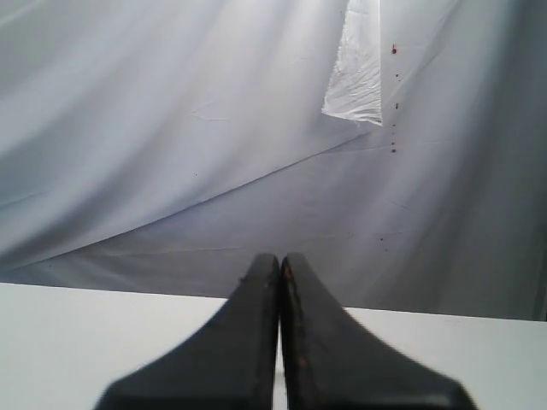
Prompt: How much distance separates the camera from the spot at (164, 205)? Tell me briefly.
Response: Around 111.8 centimeters.

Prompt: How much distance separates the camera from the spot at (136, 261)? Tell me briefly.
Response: Around 122.9 centimeters.

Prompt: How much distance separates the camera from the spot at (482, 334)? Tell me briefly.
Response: Around 62.1 centimeters.

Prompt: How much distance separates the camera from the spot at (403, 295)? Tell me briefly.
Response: Around 116.4 centimeters.

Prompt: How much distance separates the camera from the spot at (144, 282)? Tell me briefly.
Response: Around 125.4 centimeters.

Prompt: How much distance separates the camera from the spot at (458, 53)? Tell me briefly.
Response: Around 94.9 centimeters.

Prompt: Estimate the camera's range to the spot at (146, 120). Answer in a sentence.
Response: Its depth is about 101.0 centimeters.

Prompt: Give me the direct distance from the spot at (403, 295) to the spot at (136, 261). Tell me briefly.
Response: Roughly 76.4 centimeters in a straight line.

